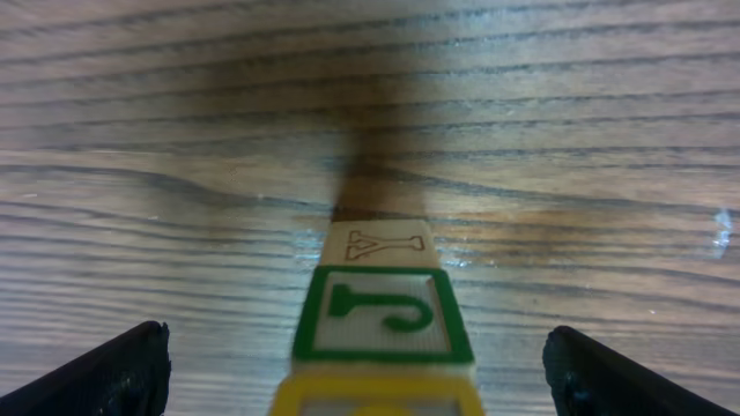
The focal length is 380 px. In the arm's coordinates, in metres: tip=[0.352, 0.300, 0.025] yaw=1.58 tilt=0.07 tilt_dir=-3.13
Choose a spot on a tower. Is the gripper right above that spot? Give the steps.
Tower: at (387, 314)
Spot straight below the gripper: (366, 283)
Offset right in the image ≈ 0.004 m
Offset up in the image ≈ 0.023 m (as if seen from straight overhead; perspective puts the point's pixel below the landing spot)
Image right, in the arm's axes = (cos(yaw), sin(yaw)) = (cos(1.58), sin(1.58)) = (-0.009, 1.000)
Image up, in the arm's axes = (-sin(yaw), cos(yaw)) = (-1.000, -0.009)
Move = offset right × image right + offset up × image up = 0.004 × (-0.009, 1.000) + 0.023 × (-1.000, -0.009) = (-0.023, 0.004) m
New position = tip + move = (0.352, 0.300) + (-0.023, 0.004) = (0.329, 0.304) m
Length of the move = √((-0.023)² + 0.004²) = 0.023 m
Lined up (within 0.02 m)? 0.023 ≥ 0.02, so no
